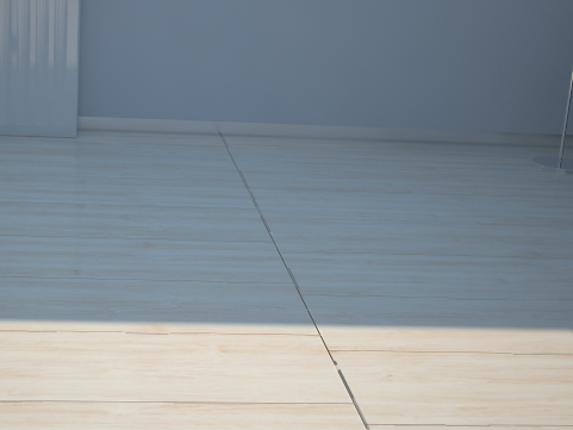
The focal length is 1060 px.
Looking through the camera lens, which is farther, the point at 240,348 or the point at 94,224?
the point at 94,224

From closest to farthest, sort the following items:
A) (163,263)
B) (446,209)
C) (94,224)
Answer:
(163,263)
(94,224)
(446,209)

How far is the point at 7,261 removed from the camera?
199 cm

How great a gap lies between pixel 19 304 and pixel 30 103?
134 centimetres

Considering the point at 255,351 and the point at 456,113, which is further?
the point at 456,113

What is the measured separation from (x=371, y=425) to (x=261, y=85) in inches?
74.7

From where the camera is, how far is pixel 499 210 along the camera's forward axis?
8.66ft

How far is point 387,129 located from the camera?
11.0 feet

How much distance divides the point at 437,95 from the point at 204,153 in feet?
2.65

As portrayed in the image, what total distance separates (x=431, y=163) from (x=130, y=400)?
1.77 metres

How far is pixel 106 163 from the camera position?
110 inches

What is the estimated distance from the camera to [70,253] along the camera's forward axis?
2.07 m

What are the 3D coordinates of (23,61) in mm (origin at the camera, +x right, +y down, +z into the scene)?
(-753, -440, 2973)

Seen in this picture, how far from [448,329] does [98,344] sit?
1.99 ft

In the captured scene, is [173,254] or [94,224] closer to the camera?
[173,254]

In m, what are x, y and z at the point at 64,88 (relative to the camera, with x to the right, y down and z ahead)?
(-0.64, -0.37, 3.01)

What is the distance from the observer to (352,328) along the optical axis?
182cm

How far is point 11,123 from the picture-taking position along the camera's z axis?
3014mm

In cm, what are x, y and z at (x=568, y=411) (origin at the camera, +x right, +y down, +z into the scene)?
(41, 29, 158)

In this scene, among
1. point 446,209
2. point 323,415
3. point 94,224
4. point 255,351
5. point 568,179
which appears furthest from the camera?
point 568,179

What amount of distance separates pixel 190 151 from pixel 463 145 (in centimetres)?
91

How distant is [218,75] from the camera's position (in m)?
3.20

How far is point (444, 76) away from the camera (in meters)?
3.33
